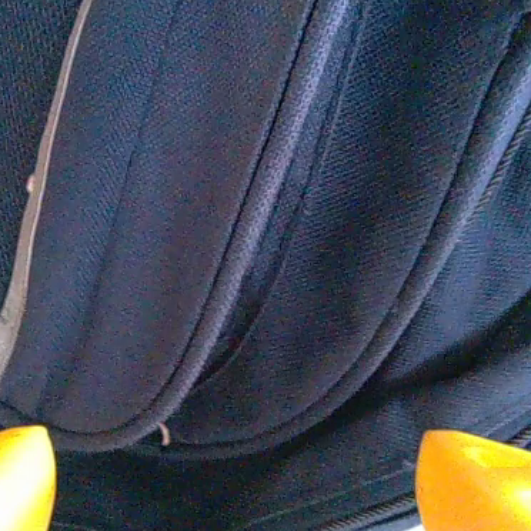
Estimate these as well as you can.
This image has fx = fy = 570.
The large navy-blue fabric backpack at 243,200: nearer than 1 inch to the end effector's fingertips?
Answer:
No
